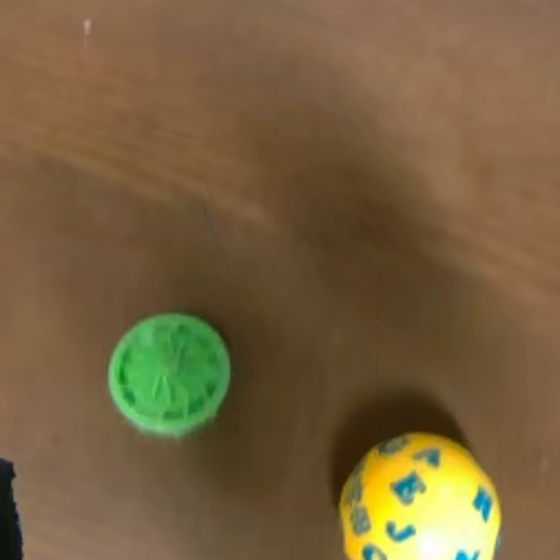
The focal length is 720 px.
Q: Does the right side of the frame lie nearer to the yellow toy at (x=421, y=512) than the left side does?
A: Yes
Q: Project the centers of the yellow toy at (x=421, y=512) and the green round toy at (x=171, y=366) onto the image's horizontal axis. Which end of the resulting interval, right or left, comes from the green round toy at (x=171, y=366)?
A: Left
